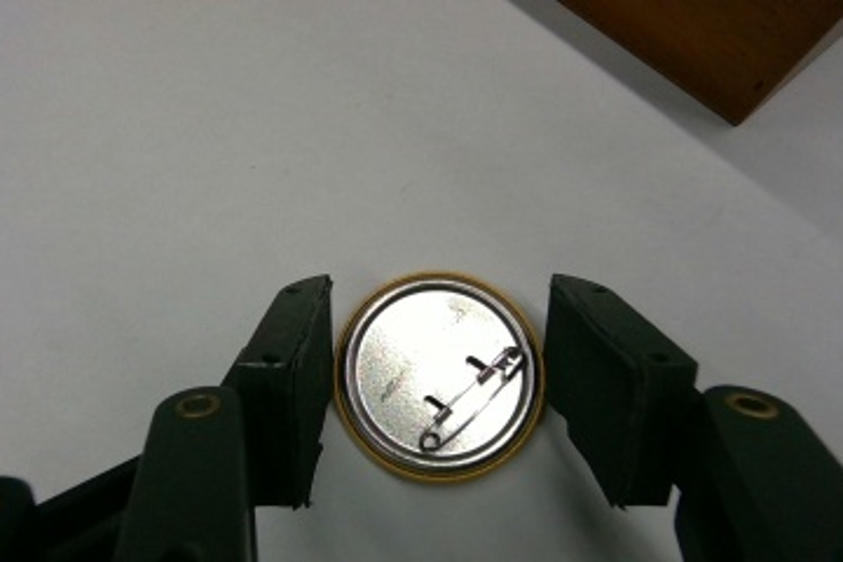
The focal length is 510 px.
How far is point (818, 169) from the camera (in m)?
0.127
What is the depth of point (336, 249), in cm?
12.2
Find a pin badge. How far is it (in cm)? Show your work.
Position in the image: (439, 378)
Edge pixels: (439, 272), (439, 481)
Size in the image = 481 - 272 = 209 px
Real size ~ 3.8 cm
Distance from the camera = focal length * real size / size in the image = 510 * 3.8 / 209 = 9.3 cm
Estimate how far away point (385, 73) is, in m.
0.143
